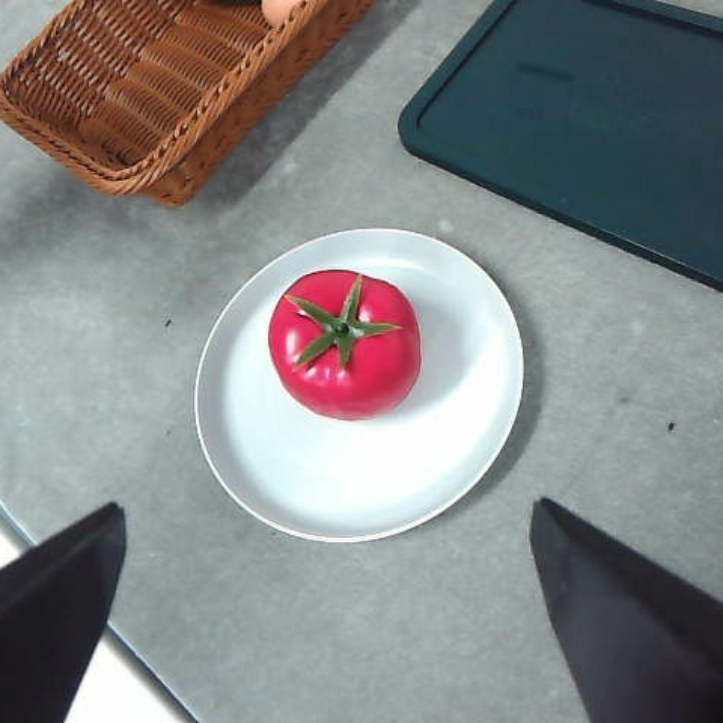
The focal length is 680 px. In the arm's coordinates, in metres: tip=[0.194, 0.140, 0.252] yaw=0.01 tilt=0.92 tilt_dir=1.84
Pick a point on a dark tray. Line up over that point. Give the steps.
Dark tray: at (633, 119)
Going straight down, the gripper lands at: (485, 656)
Error right in the image ≈ 0.119 m
Error up in the image ≈ 0.288 m
Image right, in the arm's axes = (cos(yaw), sin(yaw)) = (cos(0.01), sin(0.01)) = (1.000, 0.010)
Image up, in the arm's axes = (-sin(yaw), cos(yaw)) = (-0.010, 1.000)
Move = error right * image right + error up * image up = 0.119 * (1.000, 0.010) + 0.288 * (-0.010, 1.000) = (0.116, 0.289) m
Goal = tip + move = (0.194, 0.140) + (0.116, 0.289) = (0.310, 0.429) m
Length of the move = sqrt(0.116^2 + 0.289^2) = 0.311 m
Lined up before moving (within 0.02 m)? 0.311 >= 0.02, so no
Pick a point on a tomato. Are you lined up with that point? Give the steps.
Tomato: at (344, 332)
Going straight down, the gripper lands at: (485, 656)
Error right in the image ≈ -0.045 m
Error up in the image ≈ 0.139 m
Image right, in the arm's axes = (cos(yaw), sin(yaw)) = (cos(0.01), sin(0.01)) = (1.000, 0.010)
Image up, in the arm's axes = (-sin(yaw), cos(yaw)) = (-0.010, 1.000)
Move = error right * image right + error up * image up = -0.045 * (1.000, 0.010) + 0.139 * (-0.010, 1.000) = (-0.046, 0.139) m
Goal = tip + move = (0.194, 0.140) + (-0.046, 0.139) = (0.148, 0.279) m
Length of the move = sqrt((-0.046)^2 + 0.139^2) = 0.146 m
Lined up (within 0.02 m)? 0.146 >= 0.02, so no
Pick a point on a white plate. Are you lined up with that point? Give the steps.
White plate: at (321, 478)
Going straight down, the gripper lands at: (485, 656)
Error right in the image ≈ -0.077 m
Error up in the image ≈ 0.090 m
Image right, in the arm's axes = (cos(yaw), sin(yaw)) = (cos(0.01), sin(0.01)) = (1.000, 0.010)
Image up, in the arm's axes = (-sin(yaw), cos(yaw)) = (-0.010, 1.000)
Move = error right * image right + error up * image up = -0.077 * (1.000, 0.010) + 0.090 * (-0.010, 1.000) = (-0.078, 0.089) m
Goal = tip + move = (0.194, 0.140) + (-0.078, 0.089) = (0.116, 0.229) m
Length of the move = sqrt((-0.078)^2 + 0.089^2) = 0.118 m
Lined up (within 0.02 m)? 0.118 >= 0.02, so no
